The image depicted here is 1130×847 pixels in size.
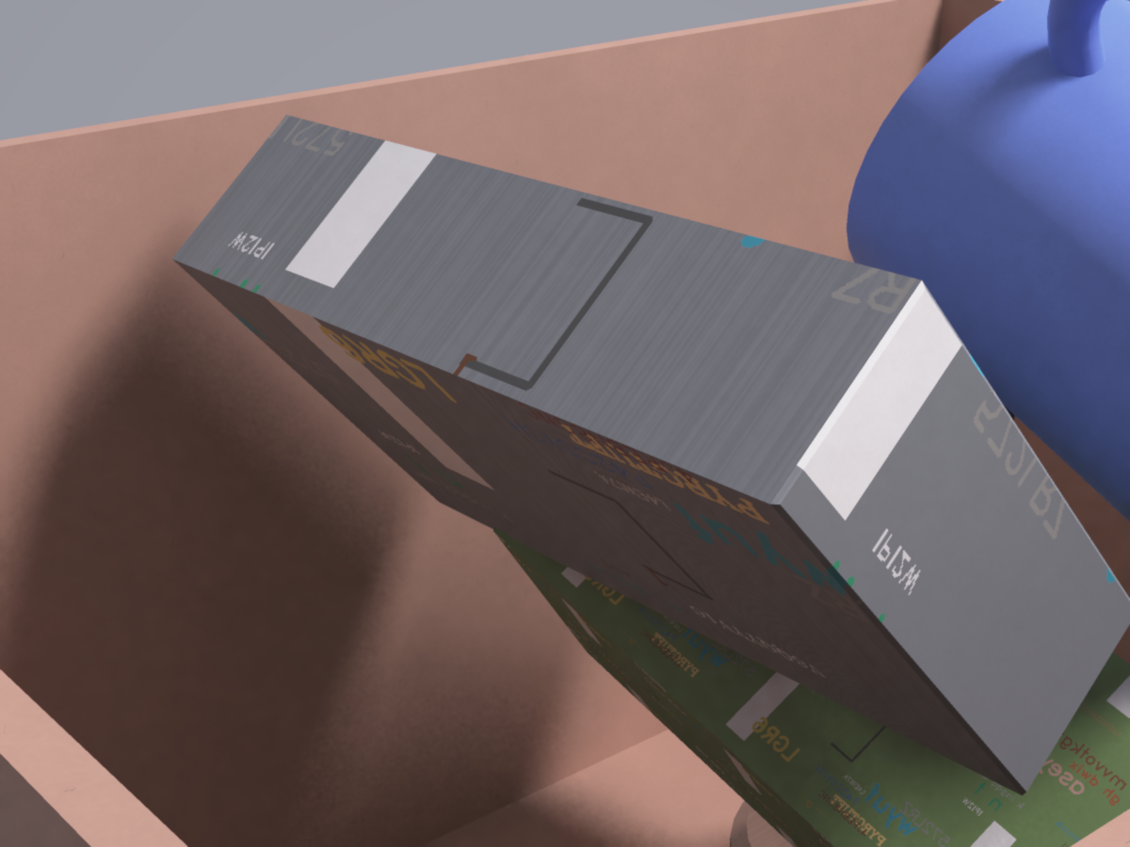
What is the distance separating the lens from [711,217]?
508mm

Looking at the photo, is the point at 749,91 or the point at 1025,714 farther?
the point at 749,91

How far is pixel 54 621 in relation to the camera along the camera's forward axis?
0.409 metres

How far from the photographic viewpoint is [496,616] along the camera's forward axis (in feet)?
1.638

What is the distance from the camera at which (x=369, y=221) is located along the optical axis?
1.113ft

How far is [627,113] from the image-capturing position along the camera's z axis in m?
0.476

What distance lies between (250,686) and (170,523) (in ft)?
0.176

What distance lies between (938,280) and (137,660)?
20.8 centimetres

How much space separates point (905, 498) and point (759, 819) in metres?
0.213

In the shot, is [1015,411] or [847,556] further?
[1015,411]

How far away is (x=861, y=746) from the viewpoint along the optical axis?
36.2 cm

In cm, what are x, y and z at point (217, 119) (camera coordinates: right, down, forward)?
(-7.8, -6.8, 39.9)

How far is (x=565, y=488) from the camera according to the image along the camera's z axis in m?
0.325

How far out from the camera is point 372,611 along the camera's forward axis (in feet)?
1.540

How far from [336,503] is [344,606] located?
2.9 centimetres

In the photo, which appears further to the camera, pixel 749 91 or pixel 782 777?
pixel 749 91

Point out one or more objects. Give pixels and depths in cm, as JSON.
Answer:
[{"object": "box", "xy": [686, 427], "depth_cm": 26.3}]

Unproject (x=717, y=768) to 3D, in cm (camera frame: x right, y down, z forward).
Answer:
(3.7, 8.4, 43.3)
